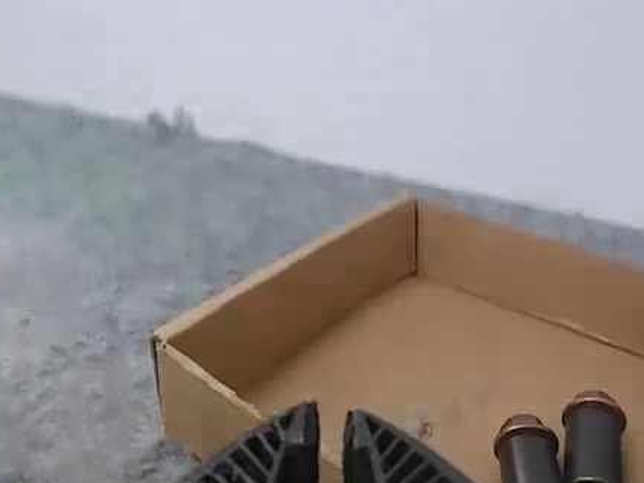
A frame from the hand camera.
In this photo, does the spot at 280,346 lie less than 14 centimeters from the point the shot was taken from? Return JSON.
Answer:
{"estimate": false}
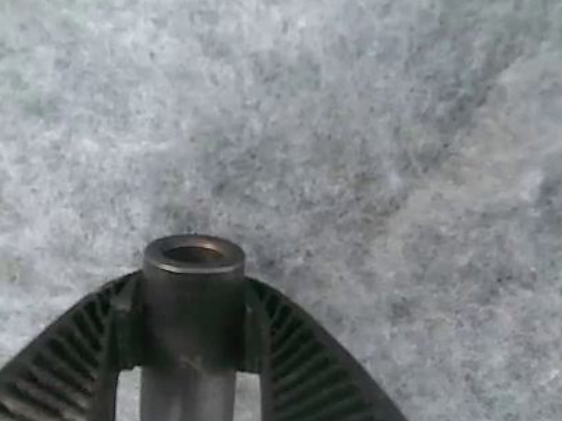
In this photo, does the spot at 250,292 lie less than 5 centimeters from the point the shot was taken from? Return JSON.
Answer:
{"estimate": false}
